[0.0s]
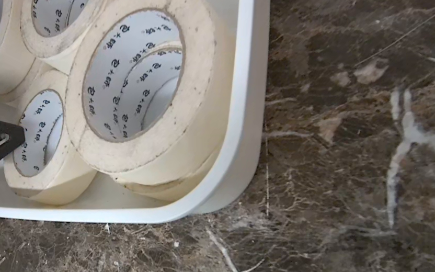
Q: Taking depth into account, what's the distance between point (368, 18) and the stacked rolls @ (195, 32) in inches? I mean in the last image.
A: 4.3 inches
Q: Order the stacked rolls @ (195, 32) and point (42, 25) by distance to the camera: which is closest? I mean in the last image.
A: the stacked rolls @ (195, 32)
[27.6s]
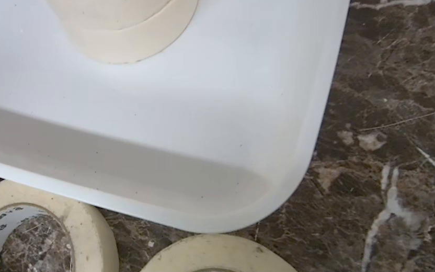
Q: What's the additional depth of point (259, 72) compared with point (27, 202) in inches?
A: 2.7 inches
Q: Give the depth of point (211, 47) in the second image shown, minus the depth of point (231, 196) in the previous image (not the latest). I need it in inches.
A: 2.6 inches
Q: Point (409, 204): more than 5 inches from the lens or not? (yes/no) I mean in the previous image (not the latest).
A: yes
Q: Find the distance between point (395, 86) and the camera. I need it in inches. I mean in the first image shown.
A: 9.0 inches
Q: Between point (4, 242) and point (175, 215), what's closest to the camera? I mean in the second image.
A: point (175, 215)
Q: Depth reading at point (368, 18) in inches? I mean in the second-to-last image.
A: 9.7 inches
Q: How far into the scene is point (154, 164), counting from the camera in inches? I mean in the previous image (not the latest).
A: 7.6 inches
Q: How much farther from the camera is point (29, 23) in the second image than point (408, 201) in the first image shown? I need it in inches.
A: 3.4 inches
